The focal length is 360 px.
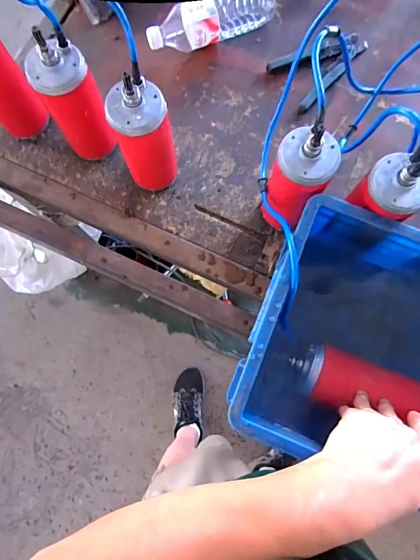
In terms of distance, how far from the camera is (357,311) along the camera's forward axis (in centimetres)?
51.6

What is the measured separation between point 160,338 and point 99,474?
1.646 ft

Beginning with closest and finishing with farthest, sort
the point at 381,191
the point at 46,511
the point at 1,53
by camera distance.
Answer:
the point at 381,191 < the point at 1,53 < the point at 46,511

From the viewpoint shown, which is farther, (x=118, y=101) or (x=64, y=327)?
(x=64, y=327)

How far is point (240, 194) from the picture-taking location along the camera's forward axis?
1.964ft

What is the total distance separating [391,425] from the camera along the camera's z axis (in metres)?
0.352

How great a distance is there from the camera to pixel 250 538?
0.272m

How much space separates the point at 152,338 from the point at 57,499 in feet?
2.061

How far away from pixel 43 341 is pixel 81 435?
0.360 m

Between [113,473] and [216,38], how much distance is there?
1.291 m

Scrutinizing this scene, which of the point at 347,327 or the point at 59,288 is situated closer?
the point at 347,327

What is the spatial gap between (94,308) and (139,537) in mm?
1134

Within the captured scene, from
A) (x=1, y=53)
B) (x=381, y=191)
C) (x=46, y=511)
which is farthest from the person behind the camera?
(x=46, y=511)

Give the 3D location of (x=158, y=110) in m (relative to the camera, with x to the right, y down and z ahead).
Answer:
(-0.064, -0.208, 0.440)

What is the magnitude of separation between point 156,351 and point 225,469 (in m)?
0.783

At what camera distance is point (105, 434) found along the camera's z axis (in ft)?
4.115

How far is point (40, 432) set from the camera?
125.9 centimetres

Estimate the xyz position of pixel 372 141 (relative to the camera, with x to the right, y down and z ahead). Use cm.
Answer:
(28.0, -23.9, 61.8)

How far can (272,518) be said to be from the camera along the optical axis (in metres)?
0.280

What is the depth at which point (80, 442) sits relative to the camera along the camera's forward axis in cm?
126.2

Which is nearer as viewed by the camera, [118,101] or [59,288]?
[118,101]

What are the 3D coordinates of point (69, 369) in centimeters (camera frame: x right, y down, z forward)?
(-49.8, 31.7, 127.0)

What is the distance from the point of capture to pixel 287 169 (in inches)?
16.87
